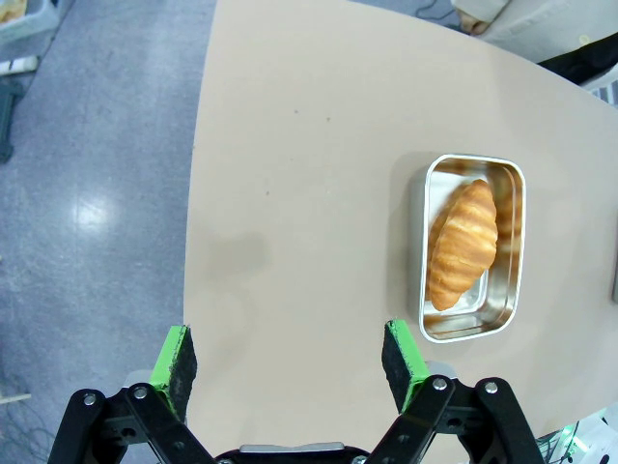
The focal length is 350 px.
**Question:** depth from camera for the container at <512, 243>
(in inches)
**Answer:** 14.3 inches, roughly.

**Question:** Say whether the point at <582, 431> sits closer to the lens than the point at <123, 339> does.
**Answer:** yes

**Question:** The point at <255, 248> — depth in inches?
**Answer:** It's 13.6 inches away.

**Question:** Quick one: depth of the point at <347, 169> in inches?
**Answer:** The depth is 13.8 inches.

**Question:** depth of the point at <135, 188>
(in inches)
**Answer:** Maybe 45.0 inches.

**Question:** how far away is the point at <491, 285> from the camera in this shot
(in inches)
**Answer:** It's 15.5 inches away.

